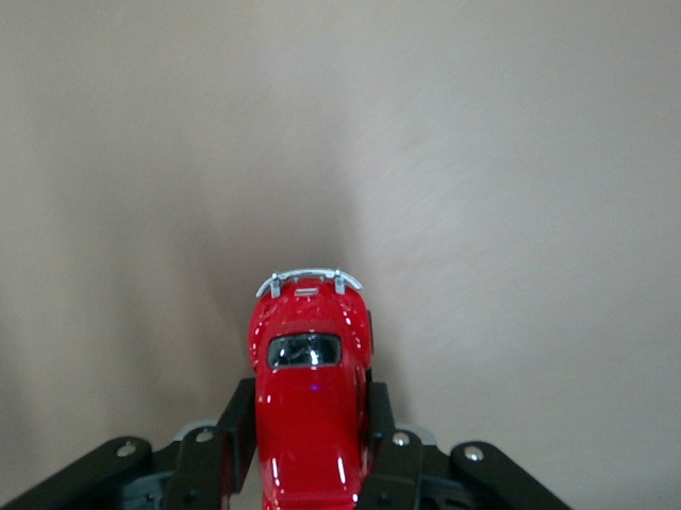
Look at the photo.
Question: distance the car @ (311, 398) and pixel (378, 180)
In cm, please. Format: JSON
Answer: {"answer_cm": 9.5}

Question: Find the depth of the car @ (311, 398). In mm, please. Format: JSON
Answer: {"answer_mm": 133}

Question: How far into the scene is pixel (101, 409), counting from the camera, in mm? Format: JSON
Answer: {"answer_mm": 183}

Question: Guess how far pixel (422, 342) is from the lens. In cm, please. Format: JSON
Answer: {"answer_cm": 18.4}

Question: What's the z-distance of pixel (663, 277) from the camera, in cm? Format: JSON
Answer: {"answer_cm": 18.4}

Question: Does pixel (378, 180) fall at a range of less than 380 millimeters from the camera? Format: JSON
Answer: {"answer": true}

